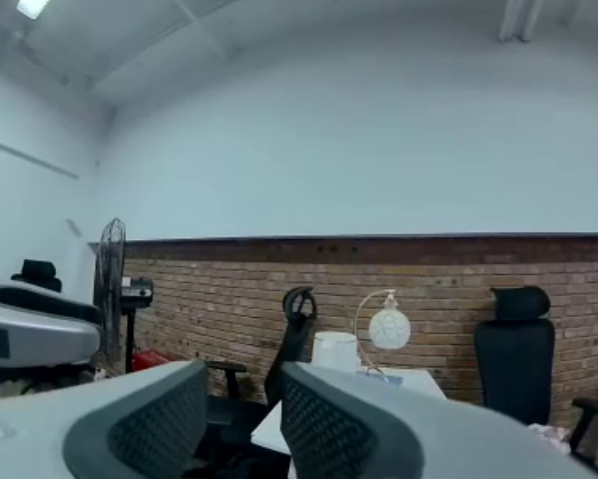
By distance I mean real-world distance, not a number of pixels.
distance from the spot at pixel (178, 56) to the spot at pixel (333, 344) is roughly 254 cm
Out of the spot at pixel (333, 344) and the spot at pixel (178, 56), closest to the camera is the spot at pixel (333, 344).
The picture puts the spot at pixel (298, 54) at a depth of 155 cm.
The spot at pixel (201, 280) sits 159 cm from the camera.
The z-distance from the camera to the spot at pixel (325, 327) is 132 cm.
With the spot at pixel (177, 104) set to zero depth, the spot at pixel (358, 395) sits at -176 cm.
